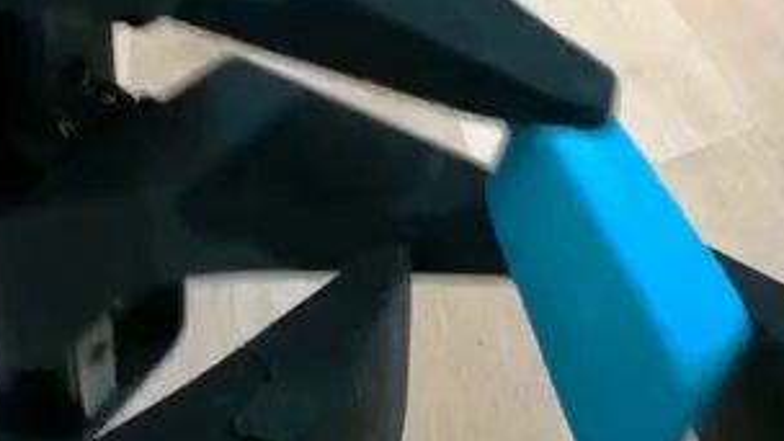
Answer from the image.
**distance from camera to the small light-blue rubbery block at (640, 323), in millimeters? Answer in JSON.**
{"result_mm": 73}

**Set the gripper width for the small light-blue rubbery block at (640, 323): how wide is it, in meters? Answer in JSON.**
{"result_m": 0.020}

